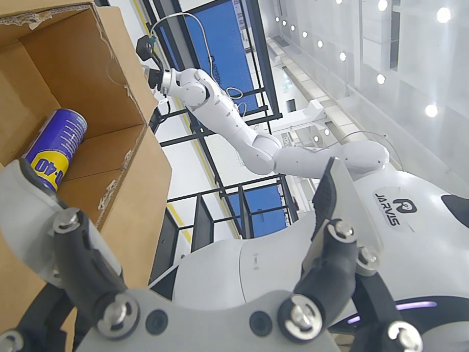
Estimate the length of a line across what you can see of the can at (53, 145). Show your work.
True span ≈ 5.8 cm
Opposite edges: (37, 137), (73, 155)
Span in the image = √((73 − 37)² + (155 − 137)²) = 40 px
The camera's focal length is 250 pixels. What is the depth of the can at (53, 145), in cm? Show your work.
Distance = focal length × true span ÷ span in the image = 250 × 5.8 ÷ 40 = 36.2 cm
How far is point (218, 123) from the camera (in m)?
0.735
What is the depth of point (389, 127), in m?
4.826
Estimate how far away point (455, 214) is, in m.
0.375
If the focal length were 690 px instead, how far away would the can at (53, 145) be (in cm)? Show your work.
Distance = focal length × true span ÷ span in the image = 690 × 5.8 ÷ 40 = 100.0 cm
